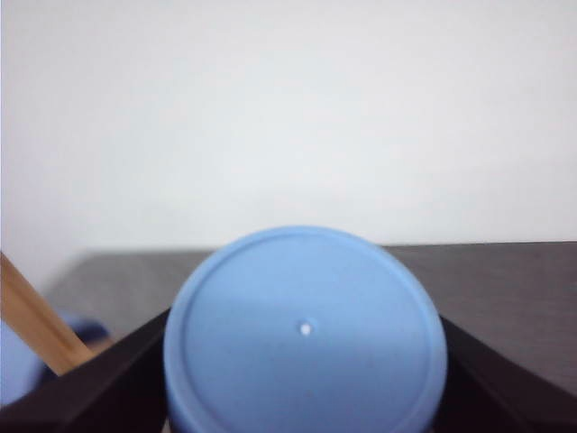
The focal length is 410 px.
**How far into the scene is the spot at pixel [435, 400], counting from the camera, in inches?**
2.9in

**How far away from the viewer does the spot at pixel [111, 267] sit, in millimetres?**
886mm

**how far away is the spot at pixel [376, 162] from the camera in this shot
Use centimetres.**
56.0cm

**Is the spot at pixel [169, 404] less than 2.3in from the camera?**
No

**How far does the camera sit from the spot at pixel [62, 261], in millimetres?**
993mm

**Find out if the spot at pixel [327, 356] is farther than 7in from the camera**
No

